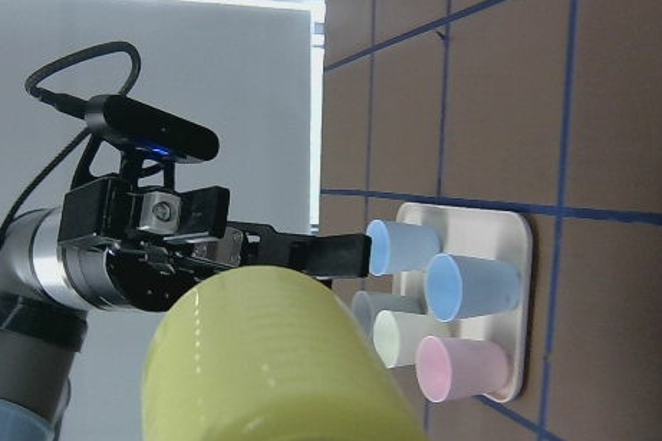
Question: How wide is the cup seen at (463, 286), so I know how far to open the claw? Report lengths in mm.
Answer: 65

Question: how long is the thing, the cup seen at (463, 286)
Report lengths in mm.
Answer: 102

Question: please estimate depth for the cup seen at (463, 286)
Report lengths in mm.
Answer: 712

